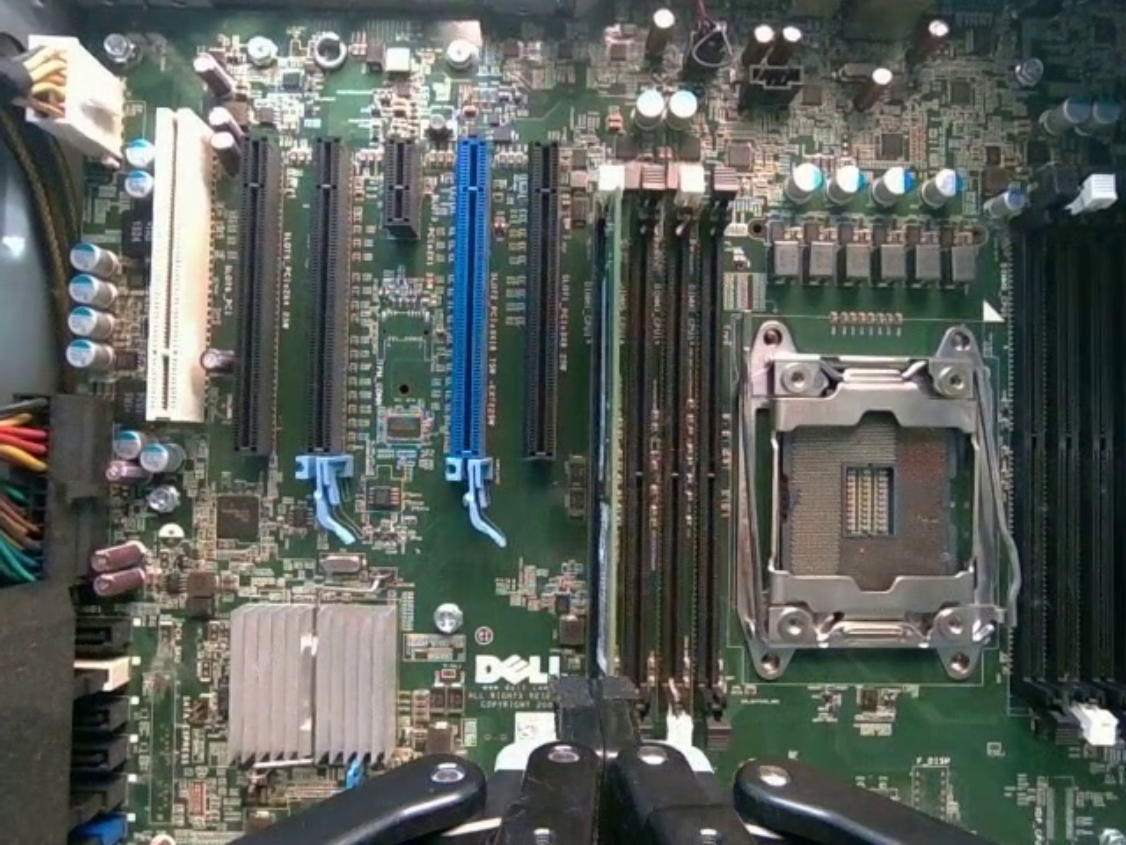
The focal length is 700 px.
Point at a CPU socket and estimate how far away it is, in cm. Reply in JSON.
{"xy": [870, 527], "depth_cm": 20.1}
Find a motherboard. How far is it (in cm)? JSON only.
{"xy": [541, 351], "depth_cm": 19.6}
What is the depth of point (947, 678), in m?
0.202
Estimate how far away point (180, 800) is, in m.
0.197
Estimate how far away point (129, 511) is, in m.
0.199
